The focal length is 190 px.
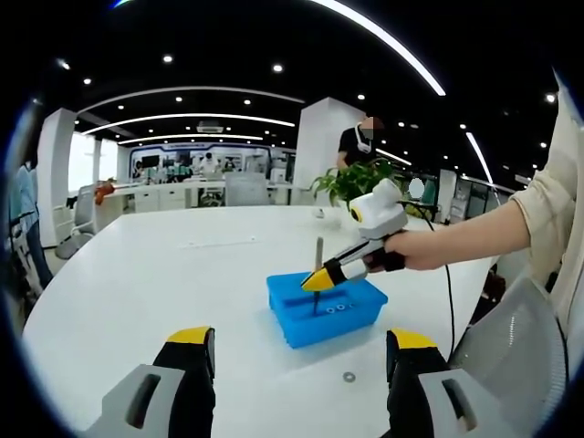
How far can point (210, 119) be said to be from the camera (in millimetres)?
3948

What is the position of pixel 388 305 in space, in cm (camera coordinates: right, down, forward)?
(16.8, 13.3, 33.7)

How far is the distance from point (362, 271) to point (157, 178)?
5457mm

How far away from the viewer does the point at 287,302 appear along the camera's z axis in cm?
31.6

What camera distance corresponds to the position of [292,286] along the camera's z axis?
318mm

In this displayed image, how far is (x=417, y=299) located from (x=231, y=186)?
65.69 inches

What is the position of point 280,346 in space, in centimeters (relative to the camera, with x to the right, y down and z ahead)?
(-3.1, 14.7, 23.0)

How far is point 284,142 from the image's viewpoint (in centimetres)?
476.5

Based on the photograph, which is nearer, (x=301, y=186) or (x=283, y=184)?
(x=283, y=184)

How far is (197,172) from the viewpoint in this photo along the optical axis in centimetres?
423.2

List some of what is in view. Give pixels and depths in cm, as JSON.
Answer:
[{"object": "container", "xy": [292, 333], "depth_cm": 21.4}, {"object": "potted plant", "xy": [351, 182], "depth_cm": 70.2}]

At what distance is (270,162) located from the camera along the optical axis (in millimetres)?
4739

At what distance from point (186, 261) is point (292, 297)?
28.4cm

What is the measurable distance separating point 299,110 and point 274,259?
4388 mm

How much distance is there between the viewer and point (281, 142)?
15.583 feet

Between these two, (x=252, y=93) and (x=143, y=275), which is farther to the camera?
(x=252, y=93)

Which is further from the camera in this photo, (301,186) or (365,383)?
(301,186)

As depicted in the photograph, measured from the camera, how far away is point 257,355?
209mm
